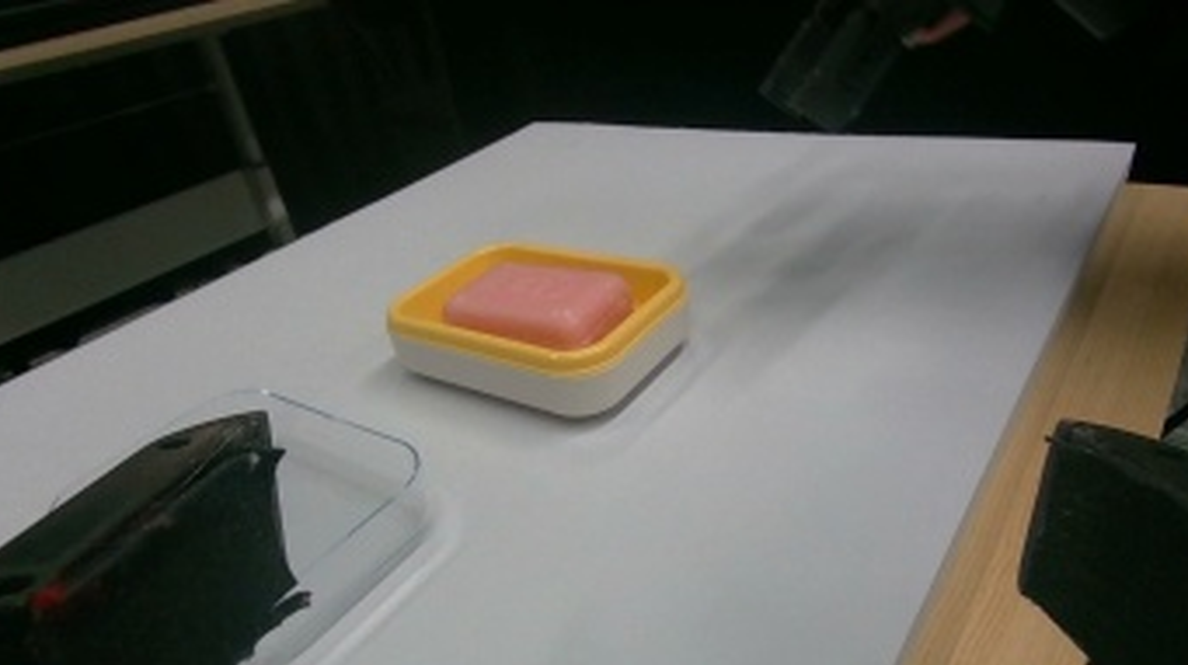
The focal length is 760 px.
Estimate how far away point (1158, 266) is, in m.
0.38
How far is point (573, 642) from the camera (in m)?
0.23
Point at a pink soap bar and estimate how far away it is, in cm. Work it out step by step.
Position in the image: (541, 304)
Edge pixels: (452, 299), (625, 313)
Size in pixels = √((625 − 452)² + (313 − 299)²) = 174 px
Physical size ≈ 8.2 cm
Depth = focal length × physical size ÷ size in pixels = 760 × 8.2 ÷ 174 = 35.8 cm
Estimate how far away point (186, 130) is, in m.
1.87
